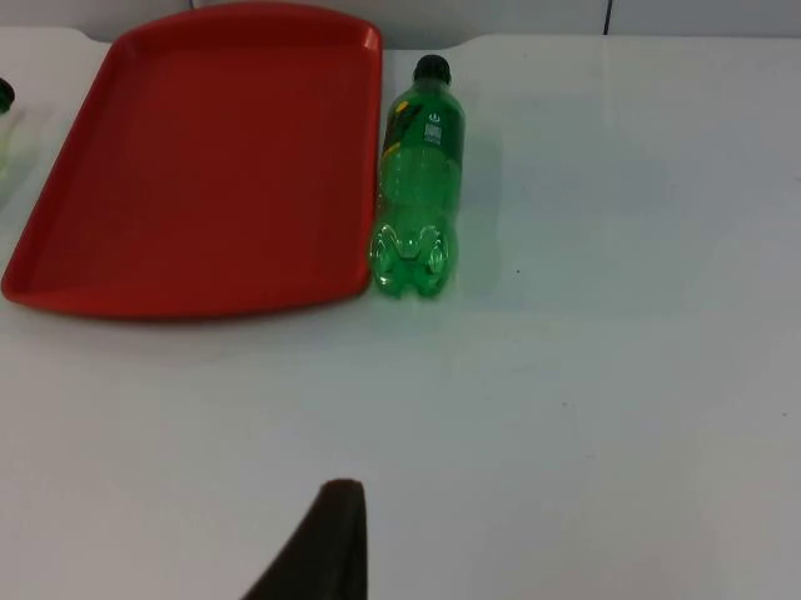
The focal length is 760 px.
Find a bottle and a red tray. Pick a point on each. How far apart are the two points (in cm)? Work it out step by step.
Bottle: pixel (413, 243), depth ≈ 48.1 cm
Red tray: pixel (209, 190), depth ≈ 60.0 cm
Gap across the image ≈ 16.6 cm
Depth gap = 60.0 − 48.1 = 11.9 cm
Straight-line distance = √(gap across the image² + depth gap²) = √(16.6² + 11.9²) = 20.4 cm
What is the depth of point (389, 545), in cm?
40.5
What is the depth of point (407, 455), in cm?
43.9
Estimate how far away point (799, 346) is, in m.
0.473
